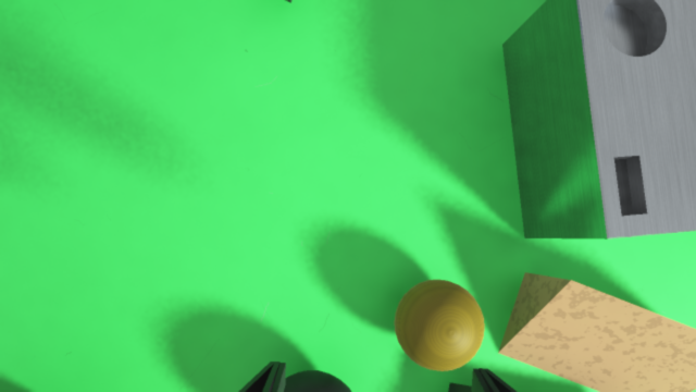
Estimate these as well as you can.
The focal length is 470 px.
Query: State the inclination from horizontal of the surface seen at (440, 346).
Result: 21 deg
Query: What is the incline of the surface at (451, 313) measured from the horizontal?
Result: 24 deg
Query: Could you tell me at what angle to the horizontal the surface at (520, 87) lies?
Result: 90 deg
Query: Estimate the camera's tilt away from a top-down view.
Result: 7 deg
